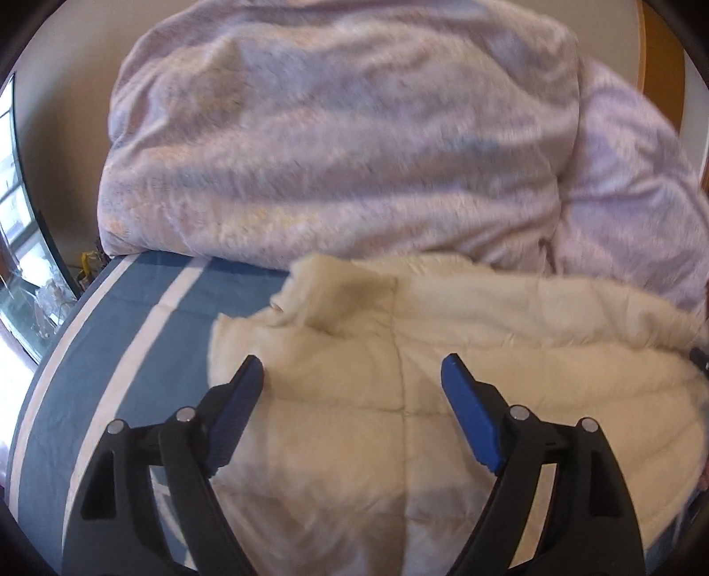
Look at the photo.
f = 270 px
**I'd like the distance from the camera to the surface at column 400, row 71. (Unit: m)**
About 0.17 meters.

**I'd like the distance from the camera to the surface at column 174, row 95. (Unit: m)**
About 0.19 meters.

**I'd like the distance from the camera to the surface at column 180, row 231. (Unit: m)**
About 0.25 meters.

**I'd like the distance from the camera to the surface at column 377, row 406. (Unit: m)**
About 0.13 meters.

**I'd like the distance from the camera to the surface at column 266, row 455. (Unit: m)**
About 0.11 meters.

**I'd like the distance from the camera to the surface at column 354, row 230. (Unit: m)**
About 0.24 meters.

